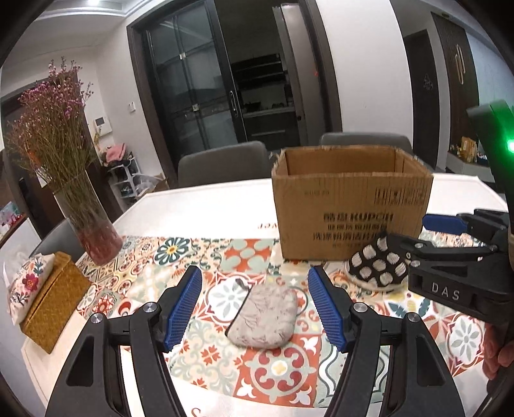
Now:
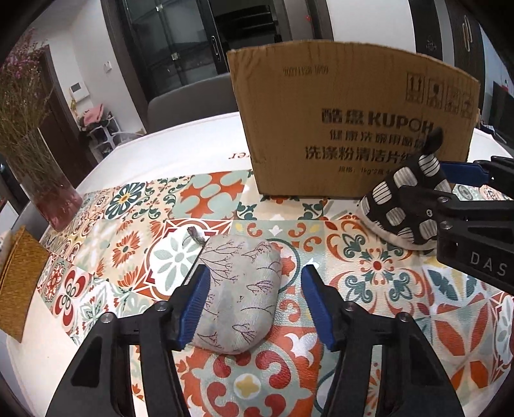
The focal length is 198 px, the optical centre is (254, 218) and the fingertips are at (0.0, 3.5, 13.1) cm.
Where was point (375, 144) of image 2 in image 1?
[354, 230]
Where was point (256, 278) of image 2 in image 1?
[286, 306]
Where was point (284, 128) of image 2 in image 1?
[302, 223]
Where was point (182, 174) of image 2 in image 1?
[222, 237]
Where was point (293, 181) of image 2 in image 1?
[305, 251]
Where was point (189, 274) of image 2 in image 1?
[241, 308]
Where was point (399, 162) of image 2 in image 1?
[370, 239]
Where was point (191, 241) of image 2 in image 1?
[239, 287]
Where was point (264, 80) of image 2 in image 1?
[293, 197]
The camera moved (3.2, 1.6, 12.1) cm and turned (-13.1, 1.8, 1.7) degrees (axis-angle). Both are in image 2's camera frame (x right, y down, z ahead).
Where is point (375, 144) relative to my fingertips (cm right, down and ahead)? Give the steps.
In image 1: (354, 230)
Lens distortion: too large to triangulate
Estimated depth ≈ 13.3 cm
Right of the camera ≈ 10.0 cm
Down from the camera ≈ -6.1 cm
From the fingertips = (right, down, depth) - fingertips = (10.0, -6.1, 13.3) - (0.0, 3.5, 13.1) = (10.0, -9.6, 0.2) cm
Is that point where the fingertips would close? no
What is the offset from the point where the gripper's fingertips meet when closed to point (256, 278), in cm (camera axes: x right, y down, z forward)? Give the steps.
In image 1: (286, 306)
Lens distortion: too large to triangulate
Estimated depth ≈ 12.6 cm
Right of the camera ≈ 0.1 cm
Down from the camera ≈ 4.0 cm
From the fingertips = (right, down, depth) - fingertips = (0.1, 4.0, 12.6) - (0.0, 3.5, 13.1) = (0.1, 0.5, -0.5) cm
Is that point where the fingertips would close? yes
